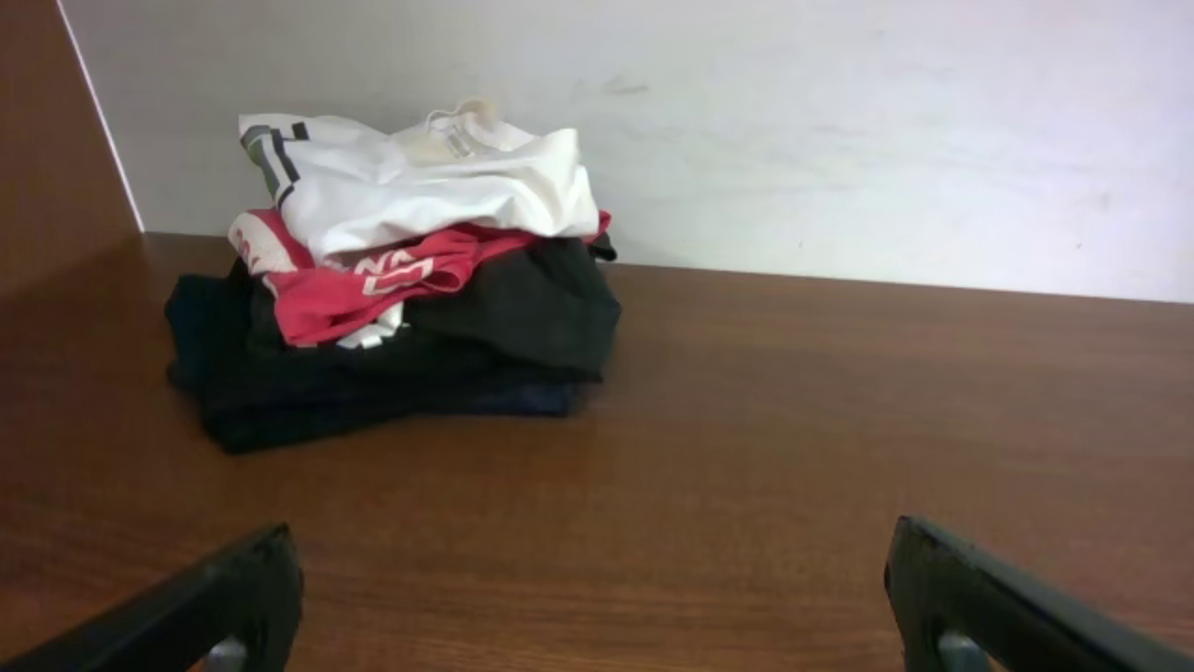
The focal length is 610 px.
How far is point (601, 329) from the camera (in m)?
0.390
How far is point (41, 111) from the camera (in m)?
0.556
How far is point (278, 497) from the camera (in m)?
0.332
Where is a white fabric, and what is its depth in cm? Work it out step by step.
Pixel: (461, 168)
Edge pixels: (276, 190), (586, 173)
Apparent size = √((586 - 276)² + (190 - 173)²) = 310 px
Actual size ≈ 20.2 cm
Depth = focal length · actual size / apparent size = 610 · 20.2 / 310 = 39.7 cm
